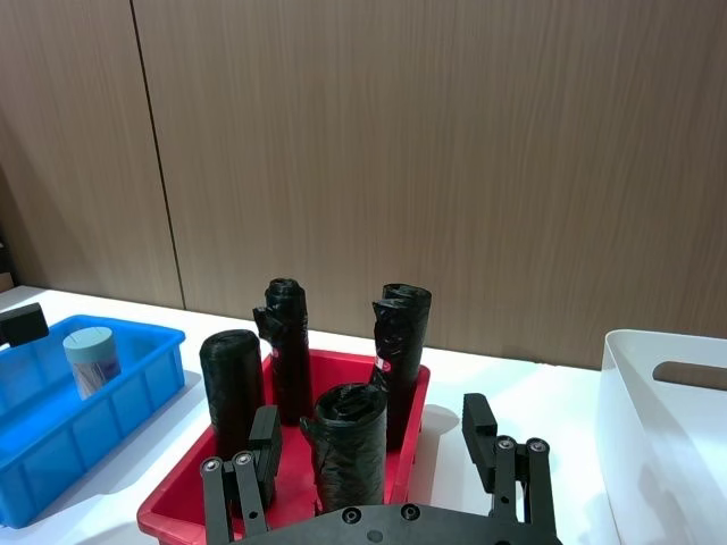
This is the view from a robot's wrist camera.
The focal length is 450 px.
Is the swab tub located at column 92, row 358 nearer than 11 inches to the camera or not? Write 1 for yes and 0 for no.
0
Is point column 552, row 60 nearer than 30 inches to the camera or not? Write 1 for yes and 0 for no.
1
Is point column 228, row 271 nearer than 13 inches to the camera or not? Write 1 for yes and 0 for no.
0
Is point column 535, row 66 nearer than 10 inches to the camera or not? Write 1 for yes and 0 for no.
0
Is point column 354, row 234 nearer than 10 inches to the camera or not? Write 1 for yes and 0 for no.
0
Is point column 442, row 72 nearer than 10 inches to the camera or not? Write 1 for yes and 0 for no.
0
